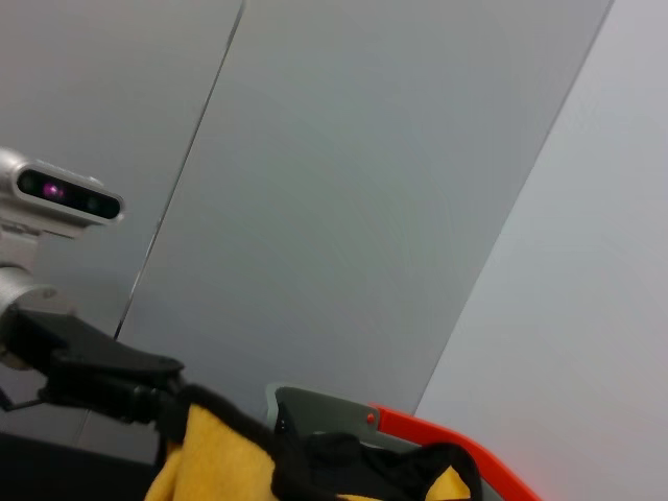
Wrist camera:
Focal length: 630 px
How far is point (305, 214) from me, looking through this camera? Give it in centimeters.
72.0 cm.

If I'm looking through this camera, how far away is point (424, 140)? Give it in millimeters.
731 mm.

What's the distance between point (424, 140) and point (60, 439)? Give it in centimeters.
53.1 cm.

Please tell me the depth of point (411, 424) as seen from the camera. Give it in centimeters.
64.9 cm.

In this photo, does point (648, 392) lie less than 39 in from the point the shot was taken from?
Yes.

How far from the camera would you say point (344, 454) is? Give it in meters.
0.569 m.

